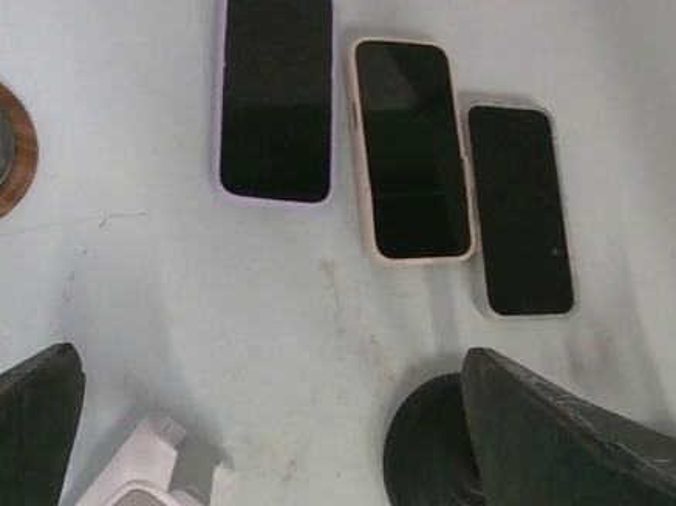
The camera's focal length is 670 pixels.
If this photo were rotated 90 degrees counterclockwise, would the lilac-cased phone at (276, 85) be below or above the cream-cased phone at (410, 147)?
Below.
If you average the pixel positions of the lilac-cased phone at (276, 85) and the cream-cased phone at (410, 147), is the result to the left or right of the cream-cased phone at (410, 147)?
Left.
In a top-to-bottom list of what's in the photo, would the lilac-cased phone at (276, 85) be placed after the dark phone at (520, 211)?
No.
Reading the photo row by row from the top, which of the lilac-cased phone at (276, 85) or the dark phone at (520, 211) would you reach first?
The lilac-cased phone.
